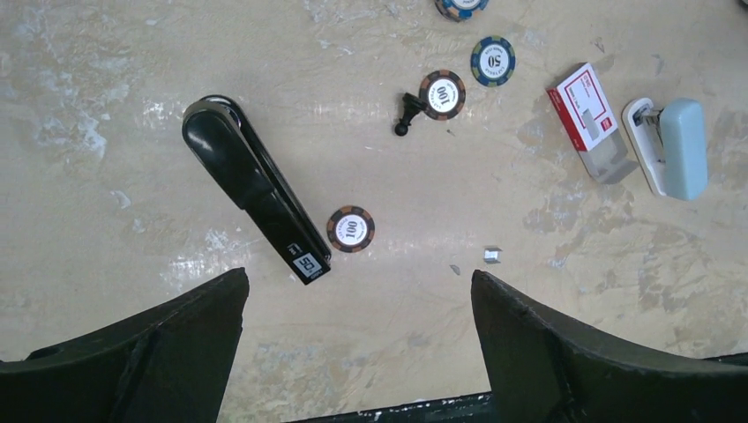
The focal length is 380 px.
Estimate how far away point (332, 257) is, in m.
0.320
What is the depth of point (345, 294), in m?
0.331
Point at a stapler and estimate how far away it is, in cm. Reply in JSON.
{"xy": [666, 129], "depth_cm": 32.0}
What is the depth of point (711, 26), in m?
0.356
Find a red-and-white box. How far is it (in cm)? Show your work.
Location: (578, 96)
Edges: (561, 120), (605, 98)
Size in the image = sqrt((605 - 561)^2 + (120 - 98)^2) = 49 px
Real size ≈ 4.2 cm
Depth = focal length * real size / size in the image = 380 * 4.2 / 49 = 32.6 cm
